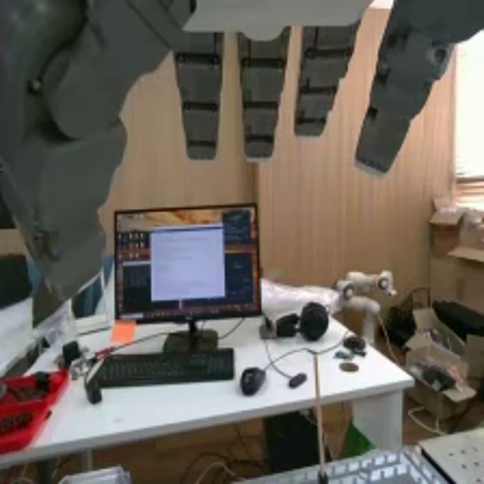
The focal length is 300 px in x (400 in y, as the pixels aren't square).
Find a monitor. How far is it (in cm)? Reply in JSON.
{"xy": [193, 264], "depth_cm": 110.3}
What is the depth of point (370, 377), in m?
0.876
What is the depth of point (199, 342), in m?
1.095
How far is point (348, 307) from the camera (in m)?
2.693
